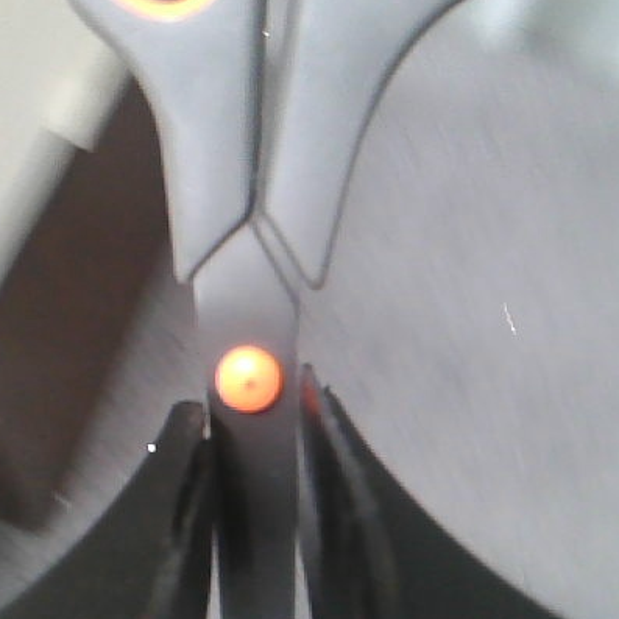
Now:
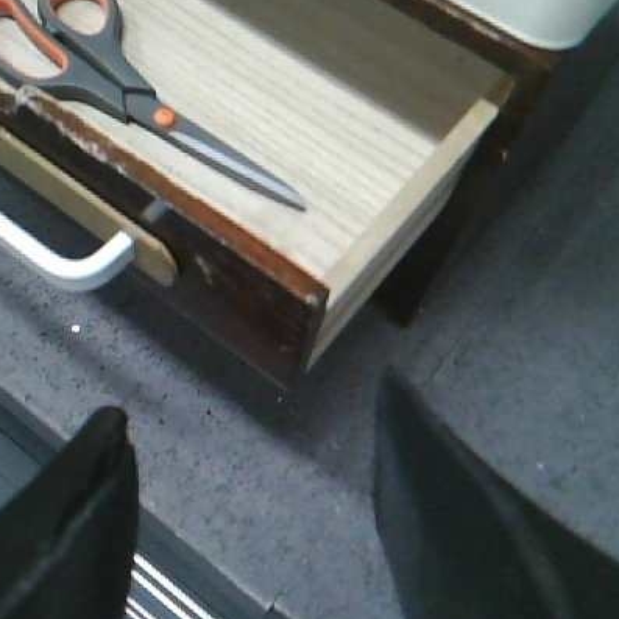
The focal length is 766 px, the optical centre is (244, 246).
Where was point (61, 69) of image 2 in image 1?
out of view
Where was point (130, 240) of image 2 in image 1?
out of view
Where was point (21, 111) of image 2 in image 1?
out of view
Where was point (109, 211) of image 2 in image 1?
out of view
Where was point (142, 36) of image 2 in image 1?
out of view
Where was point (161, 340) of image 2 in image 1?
out of view
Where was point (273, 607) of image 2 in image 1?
out of view
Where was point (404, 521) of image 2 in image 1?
on the gripper
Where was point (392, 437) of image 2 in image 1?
on the gripper
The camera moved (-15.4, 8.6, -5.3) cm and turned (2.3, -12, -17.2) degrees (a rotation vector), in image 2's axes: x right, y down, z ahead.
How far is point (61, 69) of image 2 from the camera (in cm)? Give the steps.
Same point in image 1: out of view, so can't triangulate
Depth by eye ≈ 37.3 cm
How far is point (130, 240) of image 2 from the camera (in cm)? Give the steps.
Same point in image 1: out of view, so can't triangulate
Depth by eye ≈ 28.8 cm
